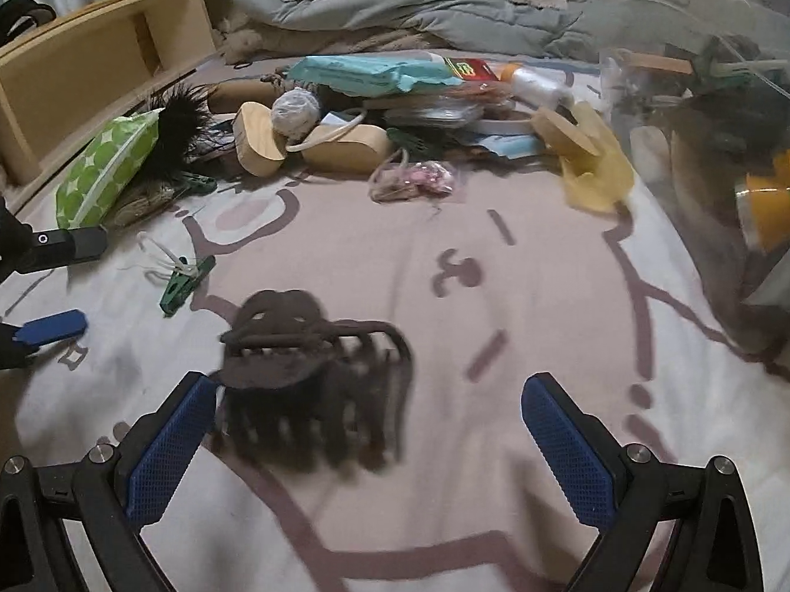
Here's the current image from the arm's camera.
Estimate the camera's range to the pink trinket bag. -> 10.5 in
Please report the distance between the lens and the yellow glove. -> 9.4 in
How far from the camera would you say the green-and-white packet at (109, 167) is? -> 9.5 in
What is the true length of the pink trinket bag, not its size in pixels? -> 2.6 in
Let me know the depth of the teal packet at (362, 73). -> 10.7 in
